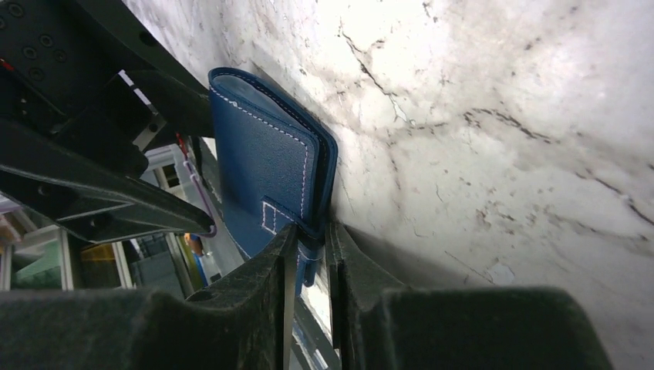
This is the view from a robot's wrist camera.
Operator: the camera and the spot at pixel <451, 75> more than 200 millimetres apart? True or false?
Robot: false
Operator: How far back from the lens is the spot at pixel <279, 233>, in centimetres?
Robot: 12.4 centimetres, roughly.
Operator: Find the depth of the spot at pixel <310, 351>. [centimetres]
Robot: It's about 28.1 centimetres away.
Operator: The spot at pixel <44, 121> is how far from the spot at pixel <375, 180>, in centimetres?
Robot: Around 17.7 centimetres, point to point.
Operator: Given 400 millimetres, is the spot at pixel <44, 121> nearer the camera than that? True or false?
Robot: true
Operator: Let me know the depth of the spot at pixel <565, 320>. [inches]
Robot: 1.2 inches or so.
